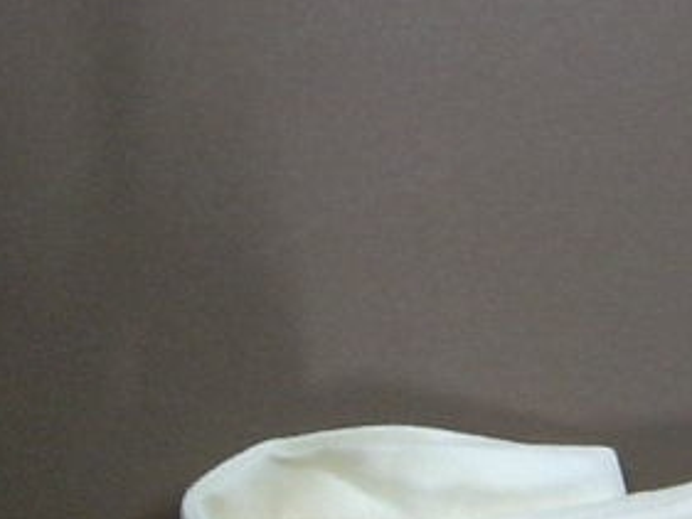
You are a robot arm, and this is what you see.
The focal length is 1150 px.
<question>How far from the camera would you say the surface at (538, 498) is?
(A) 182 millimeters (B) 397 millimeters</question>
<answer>A</answer>
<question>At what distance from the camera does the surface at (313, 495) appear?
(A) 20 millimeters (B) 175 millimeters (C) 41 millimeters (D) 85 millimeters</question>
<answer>B</answer>
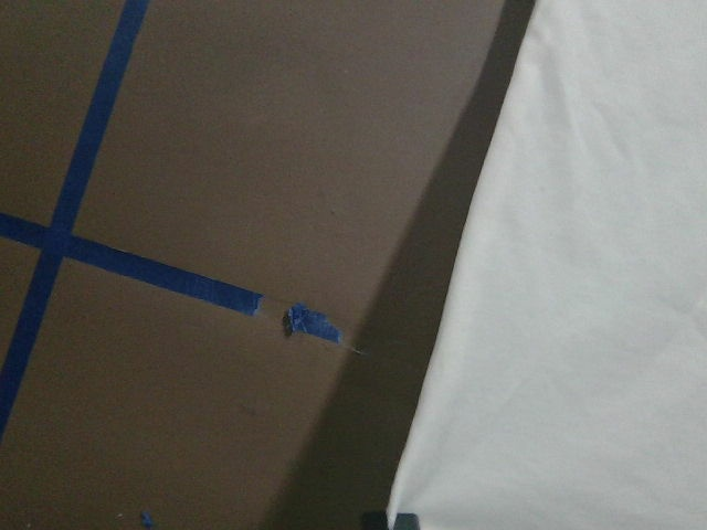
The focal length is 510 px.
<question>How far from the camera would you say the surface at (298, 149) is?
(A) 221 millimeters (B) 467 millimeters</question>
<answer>A</answer>
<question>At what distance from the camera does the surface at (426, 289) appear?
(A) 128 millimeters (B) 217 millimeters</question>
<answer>B</answer>
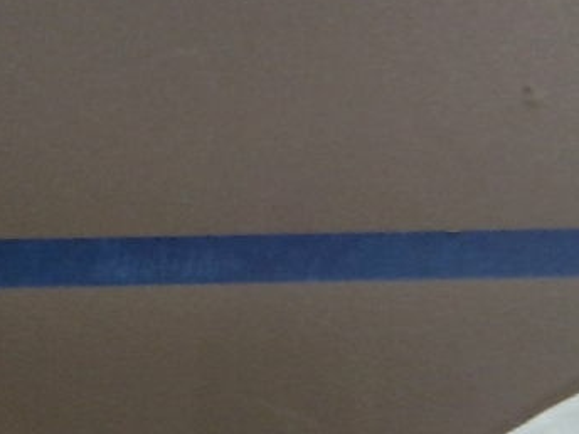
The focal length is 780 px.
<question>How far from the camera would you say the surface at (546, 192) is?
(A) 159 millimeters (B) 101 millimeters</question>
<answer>A</answer>
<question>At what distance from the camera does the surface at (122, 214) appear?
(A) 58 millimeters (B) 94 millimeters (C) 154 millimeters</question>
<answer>C</answer>
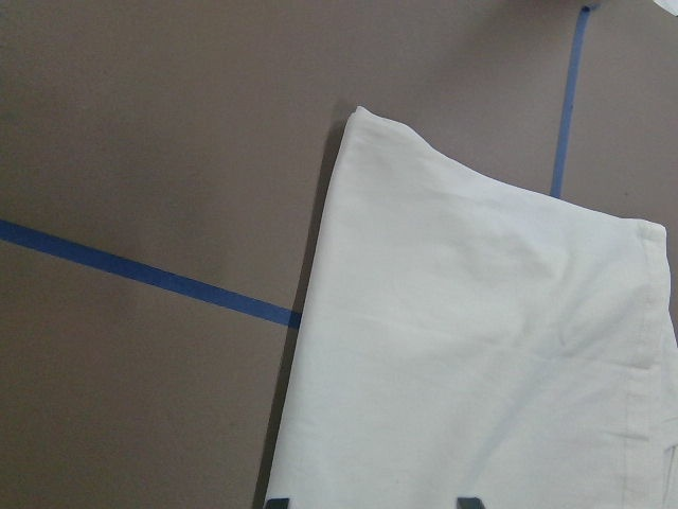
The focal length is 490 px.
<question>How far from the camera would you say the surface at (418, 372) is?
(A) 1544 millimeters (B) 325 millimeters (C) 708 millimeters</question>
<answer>B</answer>
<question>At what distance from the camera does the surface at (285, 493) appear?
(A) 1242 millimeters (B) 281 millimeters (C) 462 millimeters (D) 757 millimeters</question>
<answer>B</answer>
